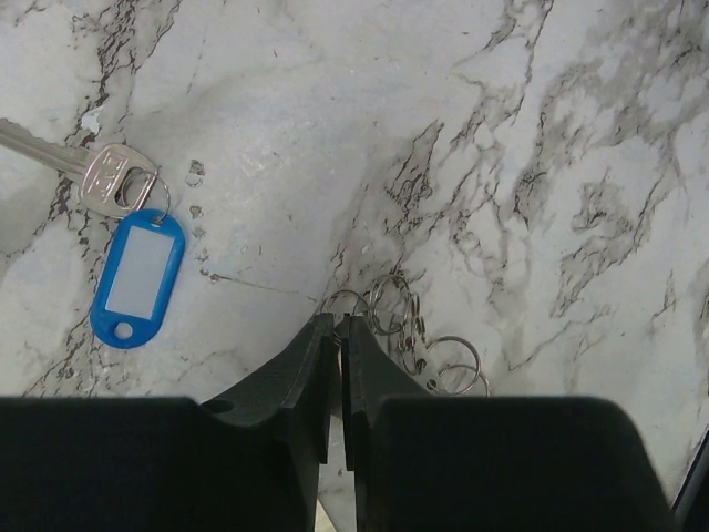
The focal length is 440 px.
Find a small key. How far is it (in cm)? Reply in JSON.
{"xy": [100, 172], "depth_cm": 14.5}
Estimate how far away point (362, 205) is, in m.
0.173
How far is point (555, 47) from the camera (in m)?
0.197
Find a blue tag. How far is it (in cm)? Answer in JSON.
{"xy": [139, 276], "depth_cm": 14.9}
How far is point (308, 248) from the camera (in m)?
0.167
